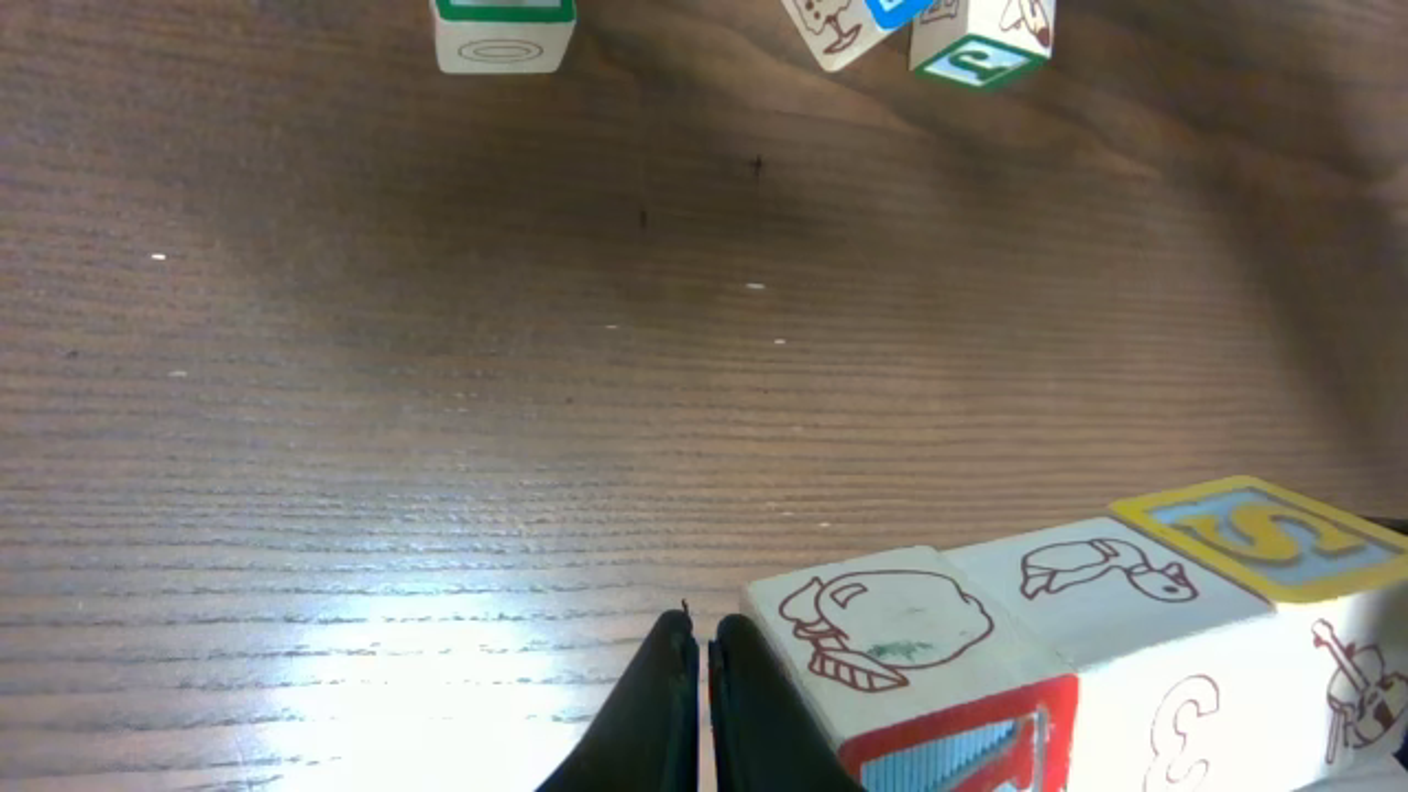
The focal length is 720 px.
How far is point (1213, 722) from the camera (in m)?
0.084
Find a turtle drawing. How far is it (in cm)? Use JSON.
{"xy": [887, 623], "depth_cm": 8.4}
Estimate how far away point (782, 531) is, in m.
0.217
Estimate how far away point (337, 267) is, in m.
0.171
